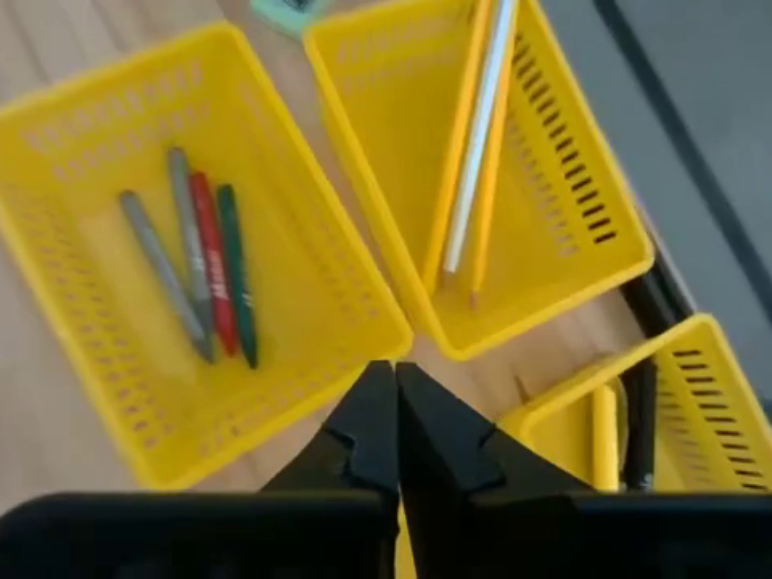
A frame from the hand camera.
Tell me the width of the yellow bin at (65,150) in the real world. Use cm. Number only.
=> 11.3
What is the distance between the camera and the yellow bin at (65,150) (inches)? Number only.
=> 8.4
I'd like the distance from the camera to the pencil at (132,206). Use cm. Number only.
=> 23.8
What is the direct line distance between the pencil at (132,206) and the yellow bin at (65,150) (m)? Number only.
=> 0.036
